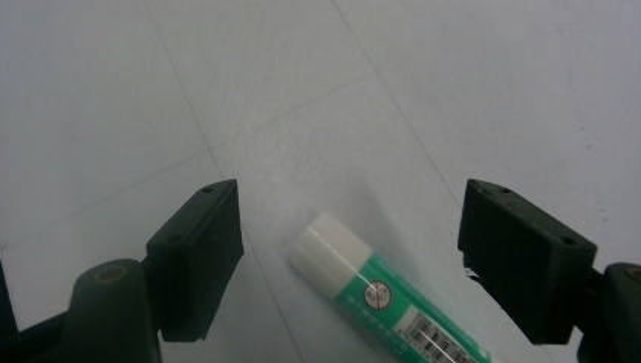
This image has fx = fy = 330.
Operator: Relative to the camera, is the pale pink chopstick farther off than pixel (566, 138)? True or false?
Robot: No pale pink chopstick visible
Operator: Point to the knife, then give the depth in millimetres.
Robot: Knife not visible
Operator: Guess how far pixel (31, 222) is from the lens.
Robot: Approx. 163 mm
